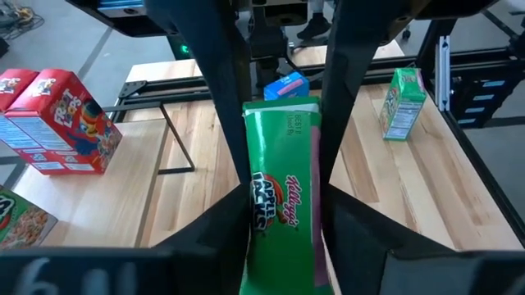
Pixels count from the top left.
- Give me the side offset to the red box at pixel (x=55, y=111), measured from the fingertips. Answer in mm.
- My estimate is 242 millimetres to the left.
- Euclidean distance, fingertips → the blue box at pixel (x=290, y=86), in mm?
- 394 millimetres.
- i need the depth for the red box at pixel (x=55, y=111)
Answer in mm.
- The red box at pixel (x=55, y=111) sits about 291 millimetres away.
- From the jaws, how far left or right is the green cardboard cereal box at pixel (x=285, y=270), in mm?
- Maybe 3 millimetres to the left.
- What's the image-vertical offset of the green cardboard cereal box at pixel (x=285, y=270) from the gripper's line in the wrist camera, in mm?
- That's 9 millimetres down, gripper frame.
